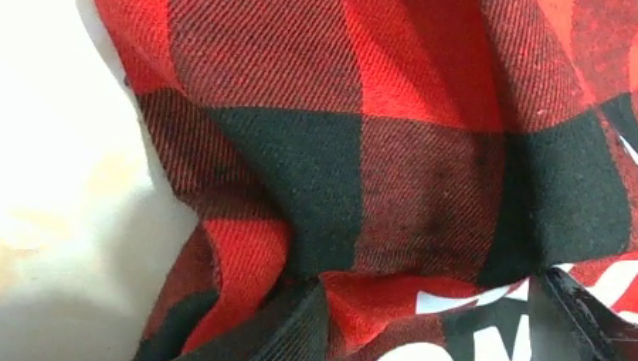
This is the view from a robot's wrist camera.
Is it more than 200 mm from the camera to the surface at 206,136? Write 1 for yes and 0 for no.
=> 0
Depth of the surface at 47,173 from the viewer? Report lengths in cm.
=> Estimated at 13.1 cm.
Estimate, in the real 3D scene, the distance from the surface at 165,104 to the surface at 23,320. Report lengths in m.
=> Best guess: 0.051 m.
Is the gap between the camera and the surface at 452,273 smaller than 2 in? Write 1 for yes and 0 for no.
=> 0
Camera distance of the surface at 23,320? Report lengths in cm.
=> Close to 13.3 cm.
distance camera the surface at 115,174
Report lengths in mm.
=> Roughly 137 mm.
